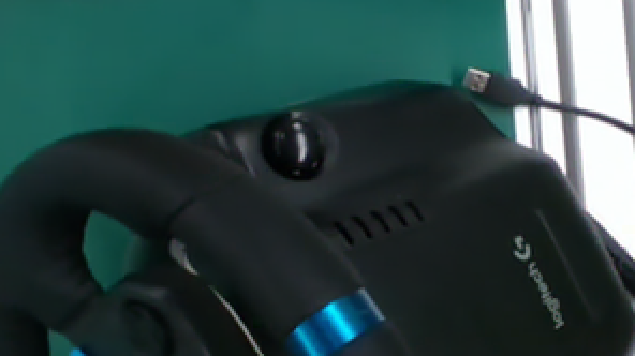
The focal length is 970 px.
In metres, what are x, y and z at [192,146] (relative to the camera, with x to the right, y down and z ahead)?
(-0.042, -0.010, 0.324)

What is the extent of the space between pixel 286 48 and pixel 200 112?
6.0 centimetres

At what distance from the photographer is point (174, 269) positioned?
1.236ft

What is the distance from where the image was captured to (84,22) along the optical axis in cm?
55.6

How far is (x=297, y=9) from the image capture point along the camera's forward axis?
54.4cm

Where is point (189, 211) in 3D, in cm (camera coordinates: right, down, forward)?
(-3.9, 1.0, 30.1)

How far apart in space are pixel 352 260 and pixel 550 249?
113 mm

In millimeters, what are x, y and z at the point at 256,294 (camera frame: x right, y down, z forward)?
(-18, 35, 289)

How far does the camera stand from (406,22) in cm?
53.8

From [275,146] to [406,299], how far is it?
0.087m

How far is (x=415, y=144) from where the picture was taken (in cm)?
44.4

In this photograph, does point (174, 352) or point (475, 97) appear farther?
point (475, 97)

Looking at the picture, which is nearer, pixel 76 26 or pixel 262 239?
pixel 262 239

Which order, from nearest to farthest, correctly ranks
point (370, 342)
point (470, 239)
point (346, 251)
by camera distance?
point (370, 342) → point (346, 251) → point (470, 239)

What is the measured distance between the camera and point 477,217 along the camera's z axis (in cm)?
43.8

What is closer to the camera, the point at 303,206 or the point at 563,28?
the point at 303,206

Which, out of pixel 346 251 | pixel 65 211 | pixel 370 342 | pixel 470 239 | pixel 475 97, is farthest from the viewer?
pixel 475 97

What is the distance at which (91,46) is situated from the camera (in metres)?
0.556

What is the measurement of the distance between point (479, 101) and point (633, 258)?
0.401 ft

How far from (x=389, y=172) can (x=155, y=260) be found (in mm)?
110

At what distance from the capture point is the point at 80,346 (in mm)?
399

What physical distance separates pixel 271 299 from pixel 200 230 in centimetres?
3.2

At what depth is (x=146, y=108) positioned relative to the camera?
553mm
